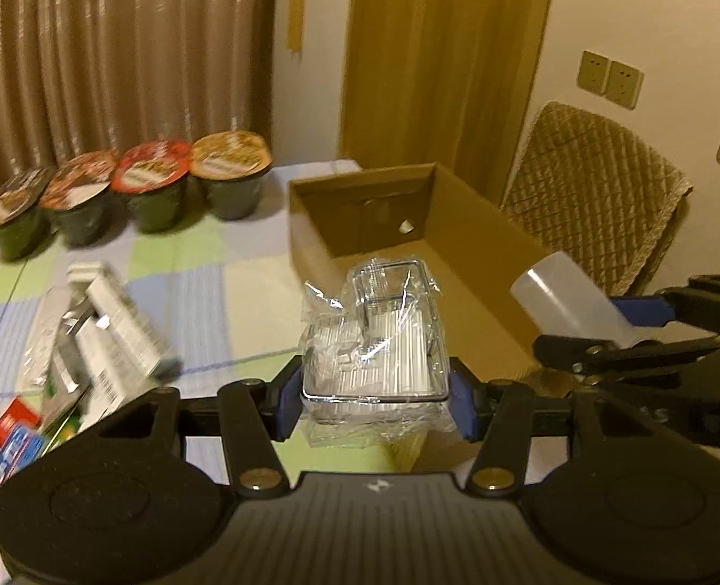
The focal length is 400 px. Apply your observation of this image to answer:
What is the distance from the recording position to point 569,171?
754mm

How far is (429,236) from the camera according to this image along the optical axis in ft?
1.93

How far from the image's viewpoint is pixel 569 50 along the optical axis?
0.70 m

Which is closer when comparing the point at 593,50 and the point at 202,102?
the point at 593,50

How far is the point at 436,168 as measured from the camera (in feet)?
1.71

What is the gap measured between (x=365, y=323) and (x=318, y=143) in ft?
2.82

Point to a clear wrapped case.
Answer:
(373, 339)

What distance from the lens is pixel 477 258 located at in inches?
19.45

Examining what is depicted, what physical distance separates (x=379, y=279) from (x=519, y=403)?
0.08 m

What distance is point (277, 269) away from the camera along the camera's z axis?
534 mm

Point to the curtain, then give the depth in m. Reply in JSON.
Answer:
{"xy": [109, 35], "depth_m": 0.987}

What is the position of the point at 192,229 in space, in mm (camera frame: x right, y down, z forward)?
(-264, -97, 586)

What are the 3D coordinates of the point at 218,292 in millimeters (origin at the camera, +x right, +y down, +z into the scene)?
(-181, 1, 489)

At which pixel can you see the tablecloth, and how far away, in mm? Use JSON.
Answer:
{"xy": [215, 270], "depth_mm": 520}

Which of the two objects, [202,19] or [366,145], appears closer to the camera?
[366,145]

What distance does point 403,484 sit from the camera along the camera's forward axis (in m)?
0.06

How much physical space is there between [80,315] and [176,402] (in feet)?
1.24

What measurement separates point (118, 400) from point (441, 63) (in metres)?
0.82

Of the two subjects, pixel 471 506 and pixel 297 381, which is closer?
pixel 471 506

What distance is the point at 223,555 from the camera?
0.04 m
